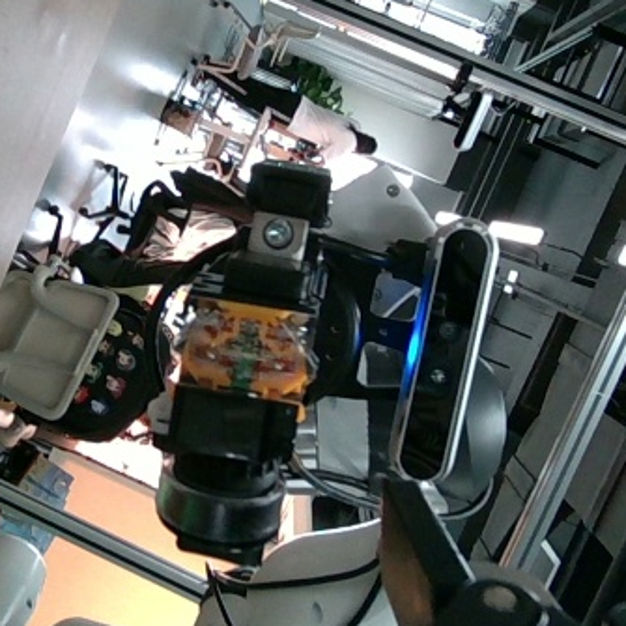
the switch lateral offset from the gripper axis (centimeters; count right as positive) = 2.4
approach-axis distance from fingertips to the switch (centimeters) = 16.3
